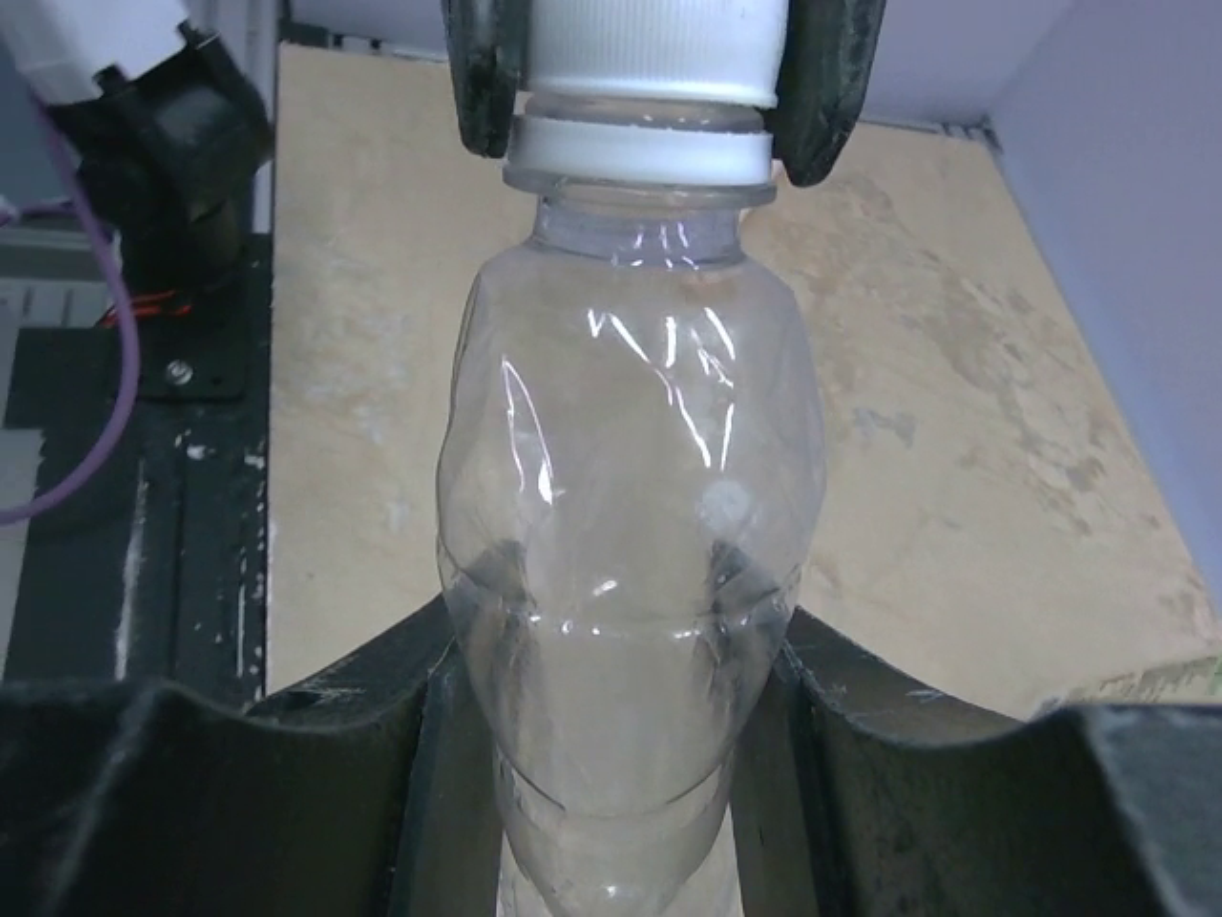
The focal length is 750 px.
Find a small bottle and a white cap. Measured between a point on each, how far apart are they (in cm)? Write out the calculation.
Small bottle: at (631, 472), depth ≈ 8.3 cm
White cap: at (697, 52), depth ≈ 7.2 cm
Offset in the image plane ≈ 4.1 cm
Depth offset = 8.3 − 7.2 = 1.1 cm
Distance = √(offset in the image plane² + depth offset²) = √(4.1² + 1.1²) = 4.2 cm
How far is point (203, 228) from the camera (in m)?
0.415
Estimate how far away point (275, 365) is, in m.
0.461
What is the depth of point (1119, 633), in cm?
56.2
